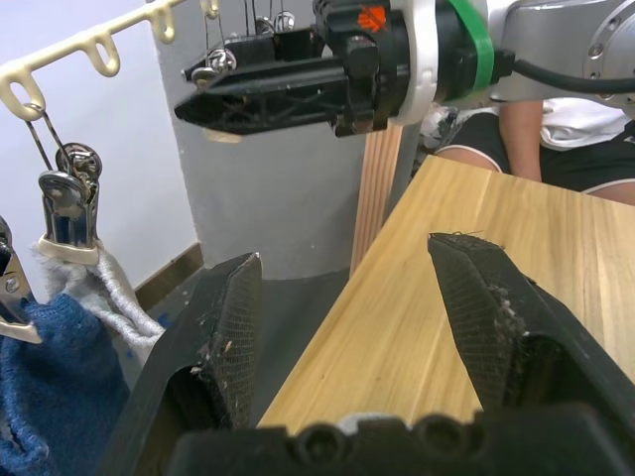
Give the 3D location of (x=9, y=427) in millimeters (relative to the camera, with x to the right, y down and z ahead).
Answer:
(-95, 59, 116)

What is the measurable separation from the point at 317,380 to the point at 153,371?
0.261 m

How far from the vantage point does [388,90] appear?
0.561 feet

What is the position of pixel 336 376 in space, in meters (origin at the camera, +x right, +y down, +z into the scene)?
(0.013, 0.112, 0.308)

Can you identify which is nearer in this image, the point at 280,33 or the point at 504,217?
the point at 280,33

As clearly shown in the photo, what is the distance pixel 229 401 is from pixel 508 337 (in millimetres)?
49

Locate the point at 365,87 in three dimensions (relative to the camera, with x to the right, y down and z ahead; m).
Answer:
(0.019, -0.064, 0.169)

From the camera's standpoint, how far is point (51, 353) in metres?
0.125

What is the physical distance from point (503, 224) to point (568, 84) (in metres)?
0.313

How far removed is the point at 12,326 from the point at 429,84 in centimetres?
17.8

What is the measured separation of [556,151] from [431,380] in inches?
30.69

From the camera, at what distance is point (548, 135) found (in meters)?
0.863

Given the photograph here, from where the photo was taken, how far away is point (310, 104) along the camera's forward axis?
164 mm

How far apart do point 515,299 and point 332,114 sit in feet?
0.411

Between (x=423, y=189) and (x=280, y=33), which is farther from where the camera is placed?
(x=423, y=189)

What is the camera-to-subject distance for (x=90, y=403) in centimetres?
14.3

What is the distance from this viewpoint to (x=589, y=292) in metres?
0.394

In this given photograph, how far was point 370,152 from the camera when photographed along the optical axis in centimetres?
50.9

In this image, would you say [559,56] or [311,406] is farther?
[311,406]

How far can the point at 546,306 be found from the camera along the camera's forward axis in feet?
0.220

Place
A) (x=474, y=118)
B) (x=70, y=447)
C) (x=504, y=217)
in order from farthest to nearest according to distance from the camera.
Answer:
(x=474, y=118), (x=504, y=217), (x=70, y=447)

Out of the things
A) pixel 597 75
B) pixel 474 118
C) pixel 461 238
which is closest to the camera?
pixel 461 238

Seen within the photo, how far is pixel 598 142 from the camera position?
84.1 cm
